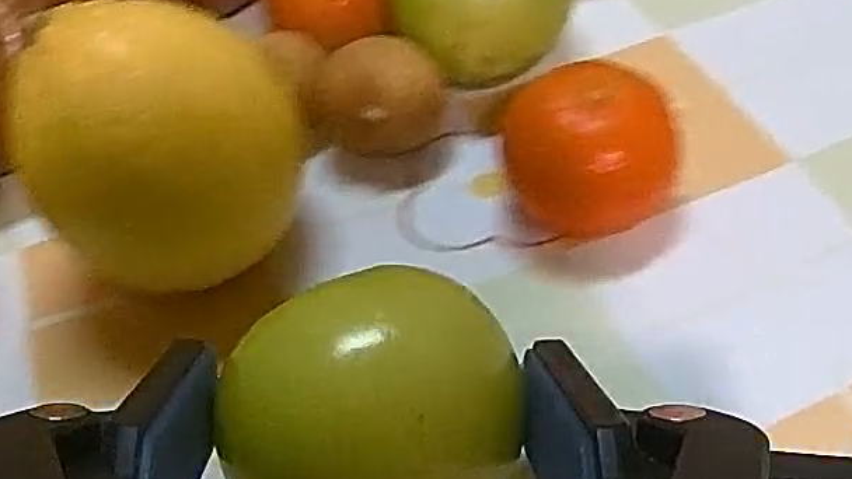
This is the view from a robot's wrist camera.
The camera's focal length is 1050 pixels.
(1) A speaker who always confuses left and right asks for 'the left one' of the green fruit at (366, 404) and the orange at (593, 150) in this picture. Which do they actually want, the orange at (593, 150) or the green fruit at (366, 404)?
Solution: The orange
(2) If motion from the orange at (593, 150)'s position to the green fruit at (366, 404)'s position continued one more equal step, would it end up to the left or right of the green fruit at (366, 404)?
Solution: Left
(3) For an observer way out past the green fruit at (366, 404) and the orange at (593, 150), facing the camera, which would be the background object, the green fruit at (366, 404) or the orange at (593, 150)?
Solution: The green fruit
